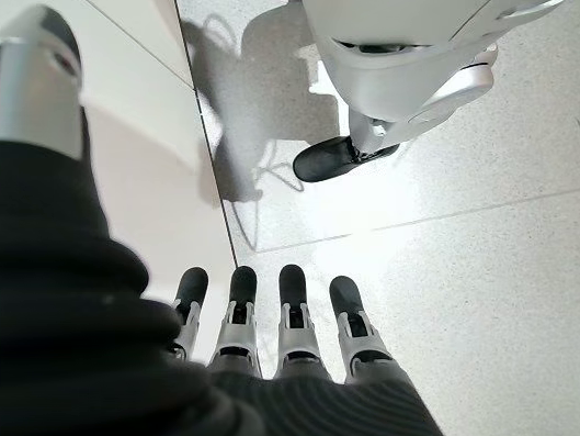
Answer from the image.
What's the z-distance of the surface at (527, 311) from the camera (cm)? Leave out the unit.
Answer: 64.9
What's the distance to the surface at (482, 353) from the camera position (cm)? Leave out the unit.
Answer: 65.1
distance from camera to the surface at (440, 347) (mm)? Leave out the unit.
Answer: 648
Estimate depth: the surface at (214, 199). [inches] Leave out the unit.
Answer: 20.2
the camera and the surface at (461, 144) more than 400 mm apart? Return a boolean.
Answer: True
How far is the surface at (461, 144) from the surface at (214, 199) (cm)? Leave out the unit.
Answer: 43.3
